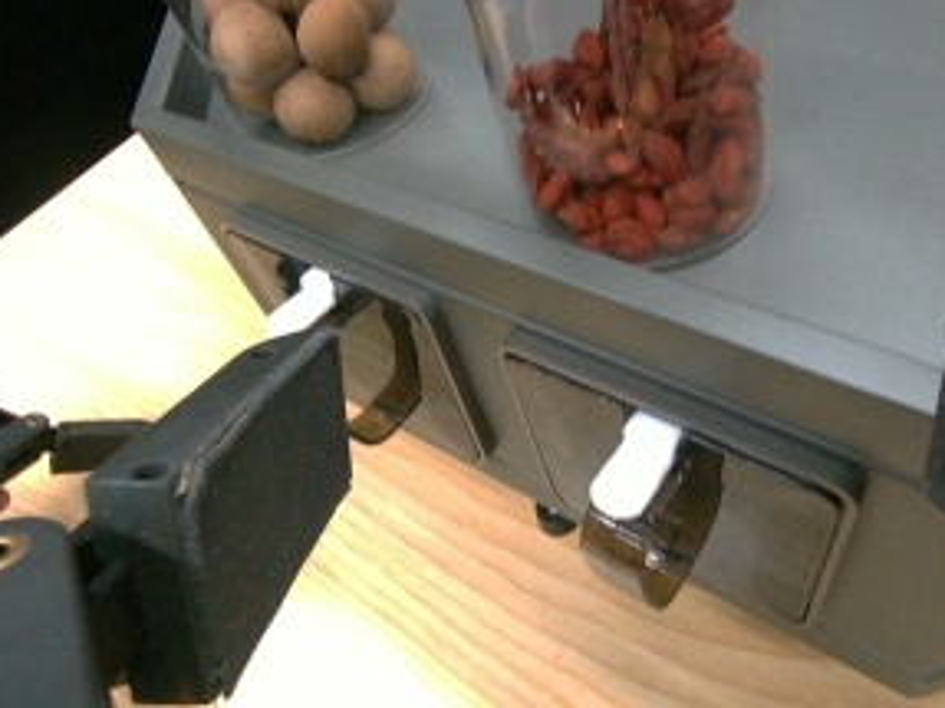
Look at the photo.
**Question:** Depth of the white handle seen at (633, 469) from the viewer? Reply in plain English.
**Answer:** In this image, the depth of the white handle seen at (633, 469) is roughly 15.2 cm.

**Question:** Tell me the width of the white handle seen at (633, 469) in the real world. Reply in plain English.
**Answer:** In reality, the white handle seen at (633, 469) is 1.2 cm wide.

